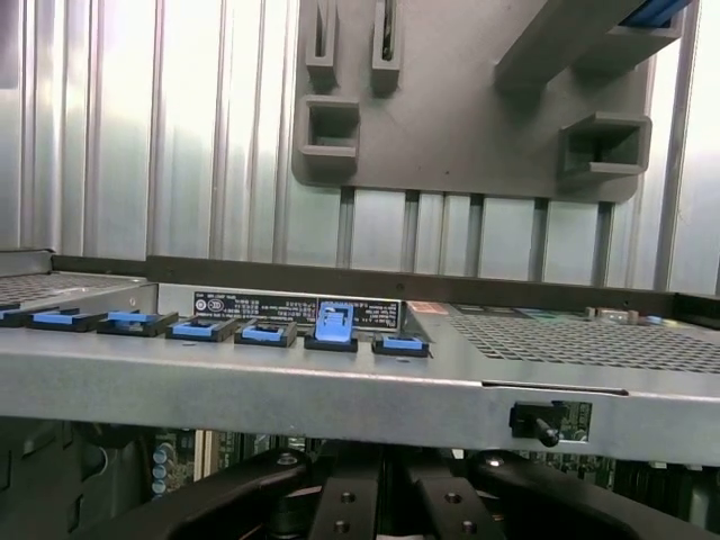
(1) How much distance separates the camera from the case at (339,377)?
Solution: 10.7 cm from the camera.
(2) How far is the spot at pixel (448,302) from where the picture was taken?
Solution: The spot at pixel (448,302) sits about 25.9 cm away.
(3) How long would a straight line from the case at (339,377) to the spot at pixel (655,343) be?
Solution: approx 14.4 cm
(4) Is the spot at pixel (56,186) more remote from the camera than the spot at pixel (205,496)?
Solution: yes
